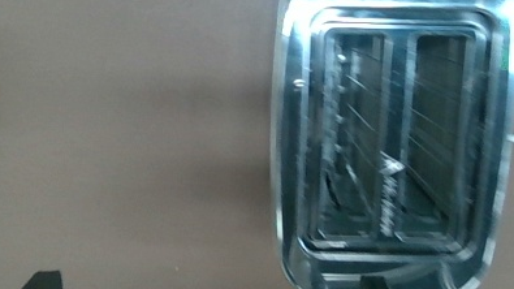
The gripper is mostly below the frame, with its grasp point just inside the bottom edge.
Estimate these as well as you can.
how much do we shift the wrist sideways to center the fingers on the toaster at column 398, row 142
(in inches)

right 4.3 in

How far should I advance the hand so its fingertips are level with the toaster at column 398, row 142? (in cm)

approx. 16.8 cm

